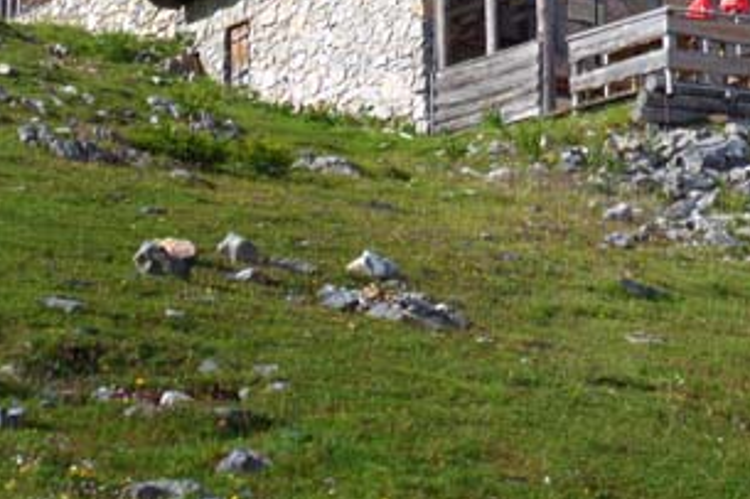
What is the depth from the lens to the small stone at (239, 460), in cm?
1339.1
